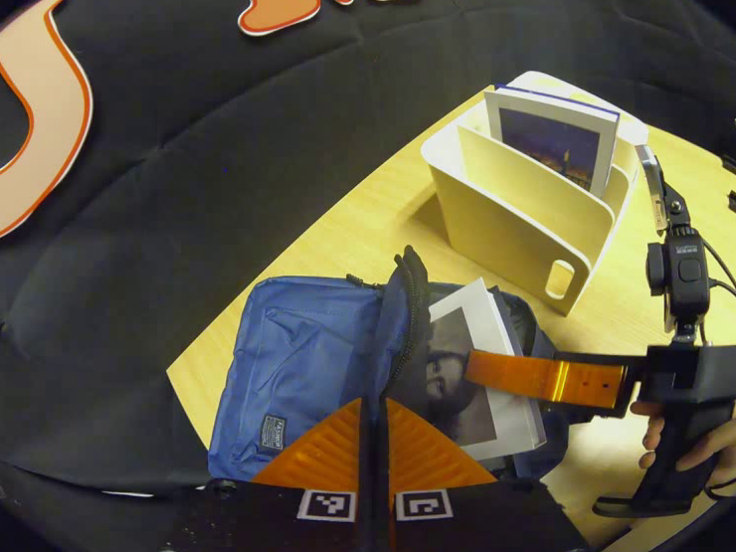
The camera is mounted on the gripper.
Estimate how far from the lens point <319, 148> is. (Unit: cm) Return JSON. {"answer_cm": 48.3}
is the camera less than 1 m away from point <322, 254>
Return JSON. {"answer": true}
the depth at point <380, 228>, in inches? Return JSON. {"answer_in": 21.5}
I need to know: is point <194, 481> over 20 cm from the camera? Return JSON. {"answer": true}
